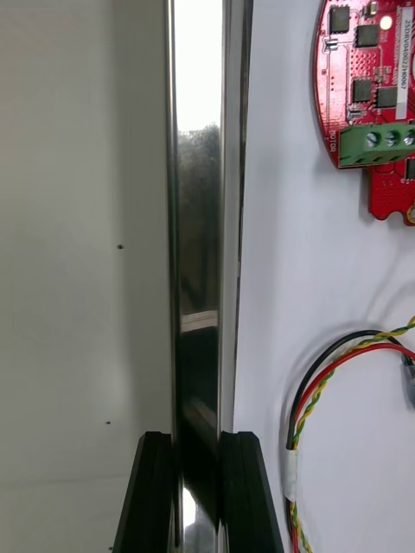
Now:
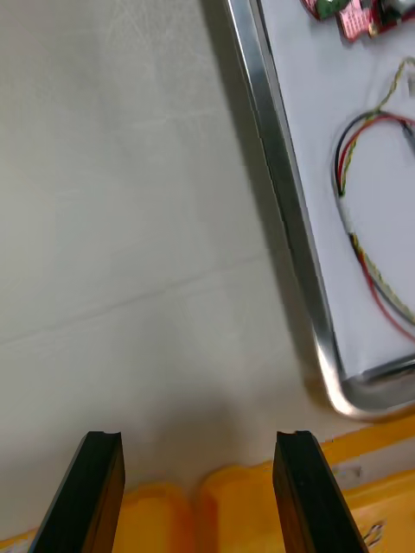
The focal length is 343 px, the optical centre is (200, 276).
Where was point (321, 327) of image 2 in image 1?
out of view
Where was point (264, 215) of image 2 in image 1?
out of view
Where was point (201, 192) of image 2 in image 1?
out of view
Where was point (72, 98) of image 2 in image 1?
out of view
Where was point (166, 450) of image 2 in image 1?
out of view
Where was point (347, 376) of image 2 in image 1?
out of view
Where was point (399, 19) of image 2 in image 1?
out of view
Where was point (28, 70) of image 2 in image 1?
out of view
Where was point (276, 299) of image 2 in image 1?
out of view
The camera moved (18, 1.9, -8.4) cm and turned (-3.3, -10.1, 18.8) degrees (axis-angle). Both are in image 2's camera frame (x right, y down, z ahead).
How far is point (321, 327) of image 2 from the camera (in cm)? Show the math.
In image 1: out of view, so can't triangulate
Depth by eye ≈ 22.0 cm
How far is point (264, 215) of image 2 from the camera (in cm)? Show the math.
In image 1: out of view, so can't triangulate
Depth by eye ≈ 20.9 cm
